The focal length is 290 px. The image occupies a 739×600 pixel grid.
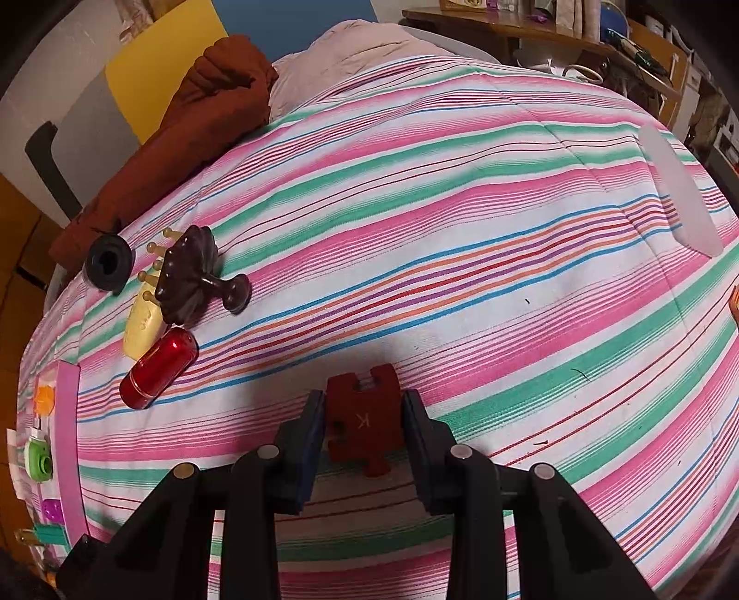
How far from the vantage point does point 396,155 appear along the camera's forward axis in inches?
7.20

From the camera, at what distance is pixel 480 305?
130 mm

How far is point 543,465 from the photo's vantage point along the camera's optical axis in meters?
0.066

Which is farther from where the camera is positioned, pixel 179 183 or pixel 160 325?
pixel 179 183

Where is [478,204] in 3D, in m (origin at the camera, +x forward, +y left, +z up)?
(0.152, -0.069, 0.071)

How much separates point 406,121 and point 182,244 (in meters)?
0.198

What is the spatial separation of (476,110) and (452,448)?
0.264 metres

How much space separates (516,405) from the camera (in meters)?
0.108

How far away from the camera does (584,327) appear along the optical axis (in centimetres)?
11.1

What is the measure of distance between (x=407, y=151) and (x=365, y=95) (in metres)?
0.129

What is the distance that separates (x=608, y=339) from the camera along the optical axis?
10.5cm

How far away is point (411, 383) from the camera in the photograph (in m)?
0.125

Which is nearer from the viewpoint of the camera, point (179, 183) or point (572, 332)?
point (572, 332)

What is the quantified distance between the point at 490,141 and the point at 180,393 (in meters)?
0.283

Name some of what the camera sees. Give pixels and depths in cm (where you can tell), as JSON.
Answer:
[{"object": "pink-rimmed tray", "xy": [66, 438]}, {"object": "red cylinder", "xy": [156, 369], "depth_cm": 14.2}, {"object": "dark brown paddle brush", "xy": [194, 279], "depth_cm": 14.3}, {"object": "black round cap", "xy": [110, 263]}]

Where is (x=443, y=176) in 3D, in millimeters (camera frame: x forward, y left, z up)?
(166, -53, 97)

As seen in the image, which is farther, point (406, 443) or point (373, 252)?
point (373, 252)

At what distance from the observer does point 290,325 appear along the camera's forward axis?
0.150 metres
